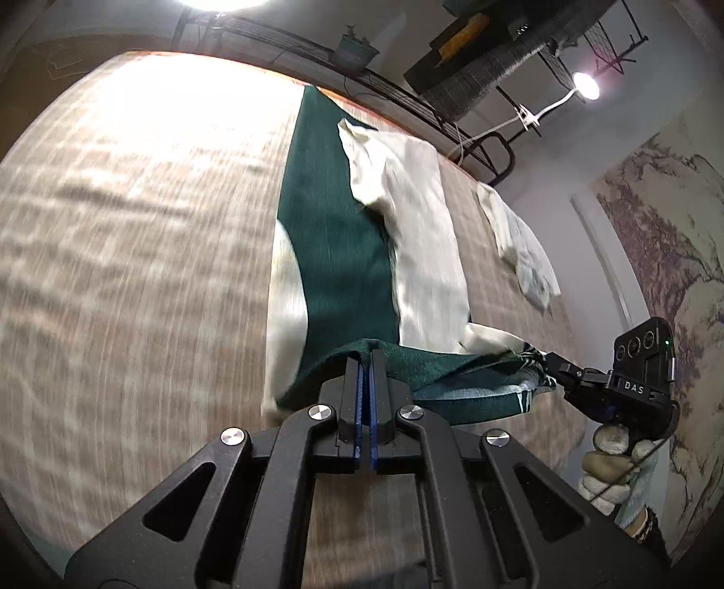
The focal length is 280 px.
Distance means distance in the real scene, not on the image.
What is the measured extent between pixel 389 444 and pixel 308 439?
0.075 ft

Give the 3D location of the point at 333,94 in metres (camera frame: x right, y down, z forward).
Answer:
(-0.056, -0.342, 0.412)

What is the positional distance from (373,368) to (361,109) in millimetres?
494

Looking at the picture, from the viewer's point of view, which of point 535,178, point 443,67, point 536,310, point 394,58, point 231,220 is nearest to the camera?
point 231,220

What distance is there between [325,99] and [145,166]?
0.30 m

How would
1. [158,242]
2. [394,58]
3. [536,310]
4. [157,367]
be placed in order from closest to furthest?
[157,367]
[158,242]
[536,310]
[394,58]

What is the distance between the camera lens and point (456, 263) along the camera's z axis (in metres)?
0.36

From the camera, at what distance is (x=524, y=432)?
29.6 cm

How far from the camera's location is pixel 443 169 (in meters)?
0.51

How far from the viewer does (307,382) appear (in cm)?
16.5

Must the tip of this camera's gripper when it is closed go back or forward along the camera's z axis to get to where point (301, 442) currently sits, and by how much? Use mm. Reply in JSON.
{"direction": "back", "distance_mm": 66}

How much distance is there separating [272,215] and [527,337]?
17.06 inches

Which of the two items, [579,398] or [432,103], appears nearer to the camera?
[579,398]

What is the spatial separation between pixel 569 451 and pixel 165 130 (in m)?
0.81

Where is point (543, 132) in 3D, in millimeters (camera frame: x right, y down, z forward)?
(1102, -947, 1267)

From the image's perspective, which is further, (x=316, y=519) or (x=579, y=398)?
(x=579, y=398)

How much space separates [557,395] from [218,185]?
1.957 feet

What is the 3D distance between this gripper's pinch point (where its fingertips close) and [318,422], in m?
0.06

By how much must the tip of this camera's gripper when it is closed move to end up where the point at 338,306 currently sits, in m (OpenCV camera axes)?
(-0.021, -0.019, 0.096)

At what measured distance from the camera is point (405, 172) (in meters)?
0.40

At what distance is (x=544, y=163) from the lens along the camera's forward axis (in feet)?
4.12

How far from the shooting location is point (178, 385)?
14.1 cm

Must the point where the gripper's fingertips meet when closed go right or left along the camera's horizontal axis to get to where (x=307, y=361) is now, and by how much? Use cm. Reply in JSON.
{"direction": "left", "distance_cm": 4.1}

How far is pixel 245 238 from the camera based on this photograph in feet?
0.71

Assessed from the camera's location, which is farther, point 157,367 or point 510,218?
point 510,218

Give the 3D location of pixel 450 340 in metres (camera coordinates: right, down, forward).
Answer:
(0.092, 0.058, 0.288)

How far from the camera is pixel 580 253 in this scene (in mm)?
1024
